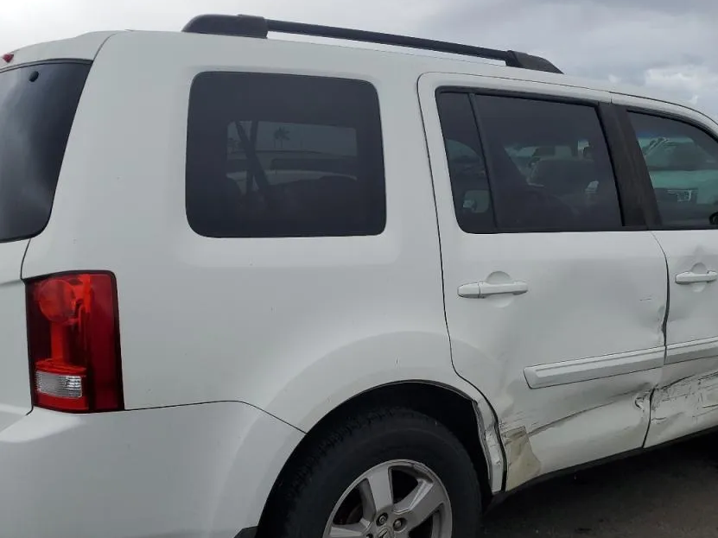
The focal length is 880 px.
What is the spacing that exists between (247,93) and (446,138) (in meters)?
0.69

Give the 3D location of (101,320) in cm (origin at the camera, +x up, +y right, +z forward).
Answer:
(-13, -62, 216)

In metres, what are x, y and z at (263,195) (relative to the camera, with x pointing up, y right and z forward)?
(0.20, -0.27, 2.47)

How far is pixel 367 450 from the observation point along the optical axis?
2515mm

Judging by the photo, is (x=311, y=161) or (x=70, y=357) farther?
(x=311, y=161)

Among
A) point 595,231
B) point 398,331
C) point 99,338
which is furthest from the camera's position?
point 595,231

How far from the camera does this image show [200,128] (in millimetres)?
2399

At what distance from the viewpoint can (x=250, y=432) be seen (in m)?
2.30

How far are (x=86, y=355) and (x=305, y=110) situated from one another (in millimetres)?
957

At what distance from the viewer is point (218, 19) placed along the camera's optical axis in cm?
275

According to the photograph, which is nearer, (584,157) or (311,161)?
(311,161)

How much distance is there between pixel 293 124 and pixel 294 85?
0.11 meters

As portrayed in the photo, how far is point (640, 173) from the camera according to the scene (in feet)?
11.1

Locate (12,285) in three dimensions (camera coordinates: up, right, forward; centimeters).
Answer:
(-4, -86, 223)

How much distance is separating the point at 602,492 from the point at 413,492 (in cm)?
168

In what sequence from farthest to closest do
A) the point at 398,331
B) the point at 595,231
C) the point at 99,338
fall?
the point at 595,231 → the point at 398,331 → the point at 99,338

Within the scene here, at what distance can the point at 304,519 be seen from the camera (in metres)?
2.40

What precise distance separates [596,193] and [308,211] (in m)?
1.26

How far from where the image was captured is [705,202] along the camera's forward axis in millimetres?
3647

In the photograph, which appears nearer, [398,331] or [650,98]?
[398,331]

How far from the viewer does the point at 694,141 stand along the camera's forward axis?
12.3 feet

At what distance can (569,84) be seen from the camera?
3.30 metres

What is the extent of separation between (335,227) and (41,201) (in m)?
0.79
